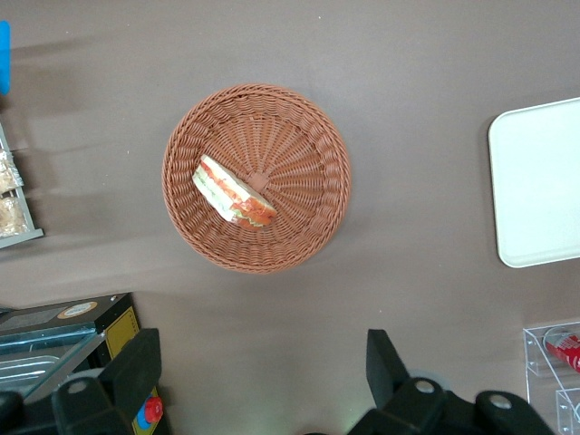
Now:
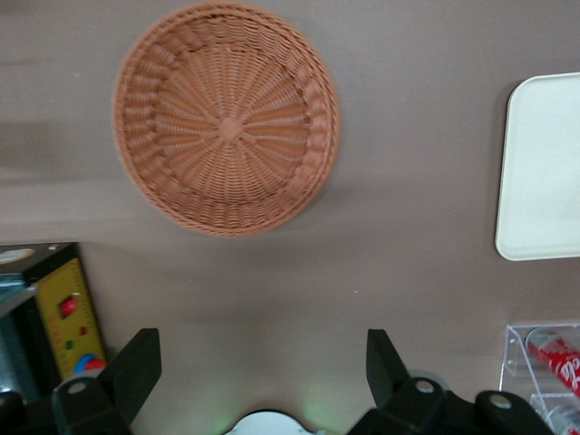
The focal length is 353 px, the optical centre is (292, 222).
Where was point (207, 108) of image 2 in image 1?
[238, 166]
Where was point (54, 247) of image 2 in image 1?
[114, 298]
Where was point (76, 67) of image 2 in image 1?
[128, 146]
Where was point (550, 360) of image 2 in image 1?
[567, 356]
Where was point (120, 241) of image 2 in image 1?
[169, 287]
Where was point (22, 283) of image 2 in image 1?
[94, 330]
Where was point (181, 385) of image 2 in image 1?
[229, 418]
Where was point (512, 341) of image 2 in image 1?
[530, 343]
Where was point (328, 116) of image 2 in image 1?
[339, 162]
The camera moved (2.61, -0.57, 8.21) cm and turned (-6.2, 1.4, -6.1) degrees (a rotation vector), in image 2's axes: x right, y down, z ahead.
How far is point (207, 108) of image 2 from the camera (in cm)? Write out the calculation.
In image 1: (238, 166)
Lens distortion: small
Corrected for the turn = (238, 166) rotated by (6.2, -1.4, 6.1) degrees = (236, 120)
Disparity in x = 236 - 207 = 29 px
Pixels from centre = 236 - 292 = -56 px
Depth = (focal length * move right - pixels from centre * move ahead) / disparity = (353 * 2.61 - (-56) * 8.21) / 29 = (921.33 - (-459.76)) / 29 = 1381.09 / 29 = 47.6 cm
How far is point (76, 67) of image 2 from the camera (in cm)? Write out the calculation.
In image 1: (128, 146)
Lens distortion: small
Corrected for the turn = (128, 146) rotated by (6.2, -1.4, 6.1) degrees = (123, 85)
Disparity in x = 123 - 76 = 47 px
Pixels from centre = 123 - 292 = -169 px
Depth = (focal length * move right - pixels from centre * move ahead) / disparity = (353 * 2.61 - (-169) * 8.21) / 47 = (921.33 - (-1387.49)) / 47 = 2308.82 / 47 = 49.1 cm
